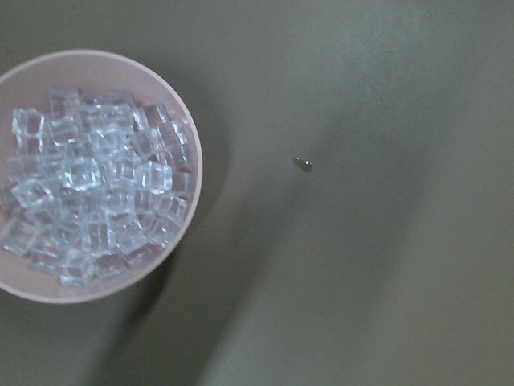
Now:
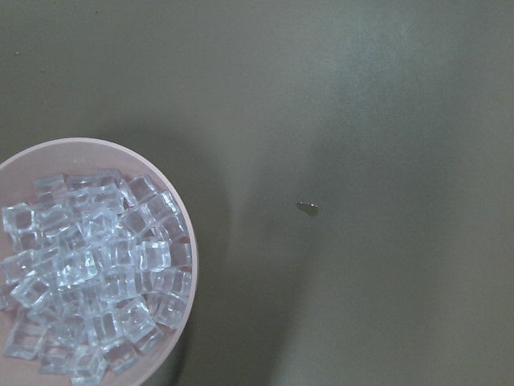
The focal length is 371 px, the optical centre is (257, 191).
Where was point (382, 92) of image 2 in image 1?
[388, 70]
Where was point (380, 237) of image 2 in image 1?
[364, 201]
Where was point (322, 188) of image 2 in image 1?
[319, 148]
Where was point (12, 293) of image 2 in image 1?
[13, 191]
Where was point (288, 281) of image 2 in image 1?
[274, 228]
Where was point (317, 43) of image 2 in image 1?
[336, 14]
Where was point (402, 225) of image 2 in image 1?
[386, 193]
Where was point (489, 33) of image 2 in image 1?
[492, 34]
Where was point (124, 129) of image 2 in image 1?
[139, 61]
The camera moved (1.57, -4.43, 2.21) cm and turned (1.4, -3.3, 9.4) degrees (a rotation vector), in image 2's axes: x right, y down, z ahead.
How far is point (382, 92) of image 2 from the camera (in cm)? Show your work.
Match in image 1: (388, 70)
Lens distortion: small
Without the rotation = (388, 70) rotated by (-1.4, 3.3, -9.4) degrees = (390, 56)
Disparity in y = 56 - 92 = -36 px
Pixels from centre = 56 - 191 = -135 px
Depth = (focal length * move down - pixels from centre * move ahead) / disparity = (371 * (-4.43) - (-135) * 2.21) / (-36) = (-1643.53 - (-298.35)) / (-36) = -1345.18 / (-36) = 37.4 cm
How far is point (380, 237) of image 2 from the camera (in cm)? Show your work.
Match in image 1: (364, 201)
Lens distortion: small
Without the rotation = (364, 201) rotated by (-1.4, 3.3, -9.4) degrees = (388, 191)
Disparity in y = 191 - 237 = -46 px
Pixels from centre = 191 - 191 = 0 px
Depth = (focal length * move down - pixels from centre * move ahead) / disparity = (371 * (-4.43) - 0 * 2.21) / (-46) = (-1643.53 - 0) / (-46) = -1643.53 / (-46) = 35.7 cm
